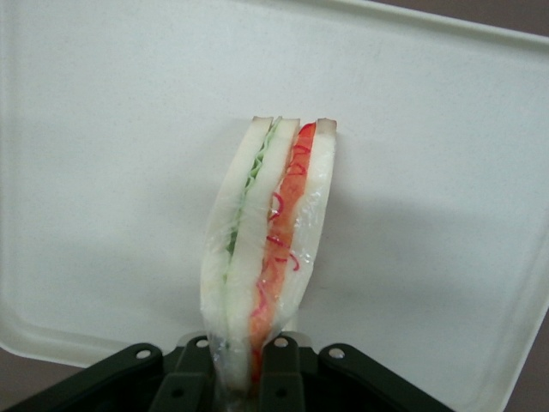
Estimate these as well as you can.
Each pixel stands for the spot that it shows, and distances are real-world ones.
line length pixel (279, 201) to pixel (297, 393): 76 millimetres
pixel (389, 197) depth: 212 millimetres
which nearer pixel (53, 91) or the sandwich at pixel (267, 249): the sandwich at pixel (267, 249)
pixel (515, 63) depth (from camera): 192 millimetres
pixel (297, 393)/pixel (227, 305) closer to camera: pixel (297, 393)
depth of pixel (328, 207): 215 millimetres
